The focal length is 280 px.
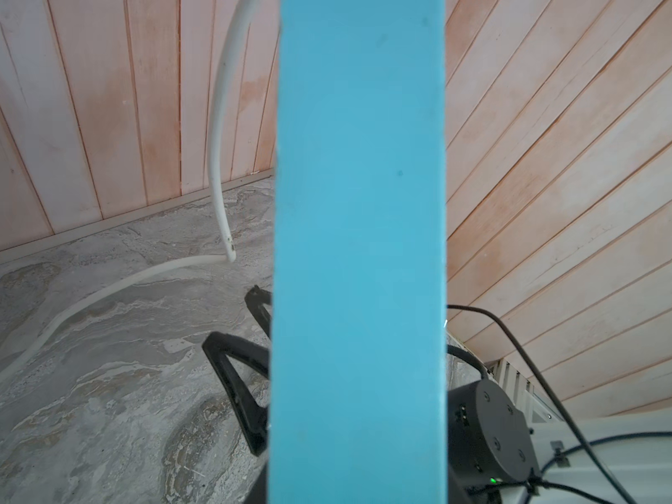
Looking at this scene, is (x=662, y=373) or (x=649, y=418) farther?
(x=662, y=373)

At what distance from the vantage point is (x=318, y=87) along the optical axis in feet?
0.20

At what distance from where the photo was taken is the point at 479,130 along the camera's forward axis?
0.51m

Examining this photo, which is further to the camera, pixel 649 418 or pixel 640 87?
pixel 640 87

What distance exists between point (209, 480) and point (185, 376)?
0.394 feet

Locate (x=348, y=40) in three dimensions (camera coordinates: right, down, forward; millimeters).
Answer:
(3, -41, 59)

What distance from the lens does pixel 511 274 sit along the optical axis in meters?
0.57

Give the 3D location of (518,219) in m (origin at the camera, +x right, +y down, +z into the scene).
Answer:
(0.358, -0.059, 0.530)

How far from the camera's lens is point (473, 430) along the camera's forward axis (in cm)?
16.8

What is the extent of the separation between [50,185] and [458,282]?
2.391ft

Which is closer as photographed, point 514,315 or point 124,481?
point 124,481

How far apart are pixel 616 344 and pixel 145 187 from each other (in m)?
0.91

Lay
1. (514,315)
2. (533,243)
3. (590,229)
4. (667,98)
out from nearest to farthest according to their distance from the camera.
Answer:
(667,98) → (590,229) → (533,243) → (514,315)

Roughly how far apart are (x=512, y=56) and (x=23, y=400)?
777mm

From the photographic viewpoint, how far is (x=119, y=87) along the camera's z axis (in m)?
0.39

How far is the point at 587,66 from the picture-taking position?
40.3cm

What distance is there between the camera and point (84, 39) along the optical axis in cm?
33.7

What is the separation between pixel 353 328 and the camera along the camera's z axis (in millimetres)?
55

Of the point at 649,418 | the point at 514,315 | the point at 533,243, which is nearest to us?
the point at 649,418

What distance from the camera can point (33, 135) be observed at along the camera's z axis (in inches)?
13.94

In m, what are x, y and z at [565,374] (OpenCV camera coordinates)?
(0.505, 0.253, 0.583)

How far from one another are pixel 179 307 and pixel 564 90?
674 millimetres

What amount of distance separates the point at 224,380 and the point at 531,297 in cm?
62.0
